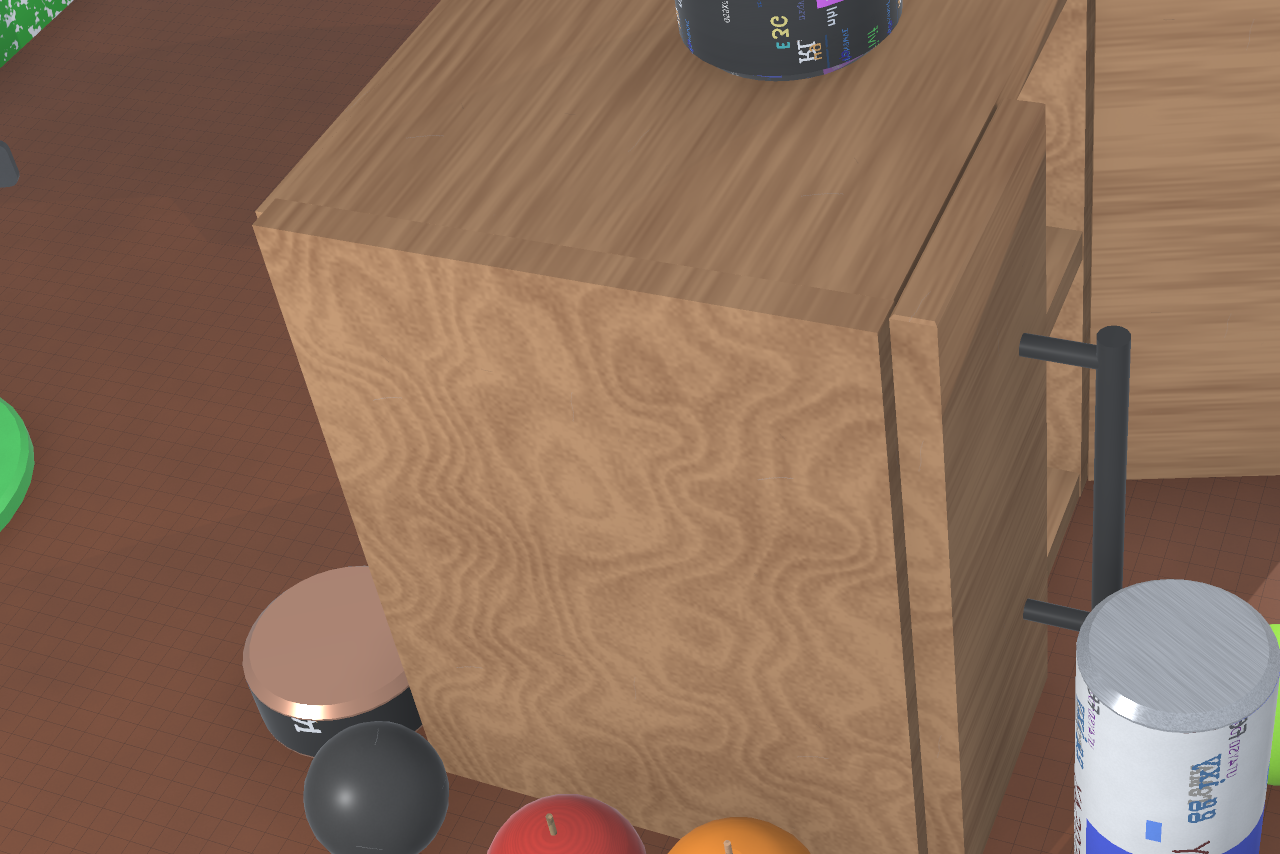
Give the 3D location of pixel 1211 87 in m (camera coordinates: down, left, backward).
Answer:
(-0.126, -0.213, -0.741)

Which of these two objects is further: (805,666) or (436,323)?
(805,666)

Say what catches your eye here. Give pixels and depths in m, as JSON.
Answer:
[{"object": "can", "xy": [1173, 721], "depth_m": 0.642}]

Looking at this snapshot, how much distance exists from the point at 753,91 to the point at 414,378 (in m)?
0.145

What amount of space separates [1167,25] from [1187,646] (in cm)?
22.9

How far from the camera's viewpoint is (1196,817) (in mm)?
672

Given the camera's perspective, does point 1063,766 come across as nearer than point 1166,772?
No

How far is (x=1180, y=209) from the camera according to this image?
2.561ft

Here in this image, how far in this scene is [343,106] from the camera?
1204mm

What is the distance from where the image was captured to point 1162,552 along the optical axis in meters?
0.853

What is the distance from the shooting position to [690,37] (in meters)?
0.655

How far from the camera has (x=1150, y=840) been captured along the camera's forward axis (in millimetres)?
685

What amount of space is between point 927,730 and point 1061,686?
0.148 metres

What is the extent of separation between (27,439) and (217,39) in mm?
385

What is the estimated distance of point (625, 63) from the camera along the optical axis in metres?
0.671

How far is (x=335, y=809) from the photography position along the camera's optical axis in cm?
75.6

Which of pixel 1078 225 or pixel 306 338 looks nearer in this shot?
pixel 306 338

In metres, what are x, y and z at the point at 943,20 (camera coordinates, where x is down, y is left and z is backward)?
(-0.135, -0.101, -0.663)
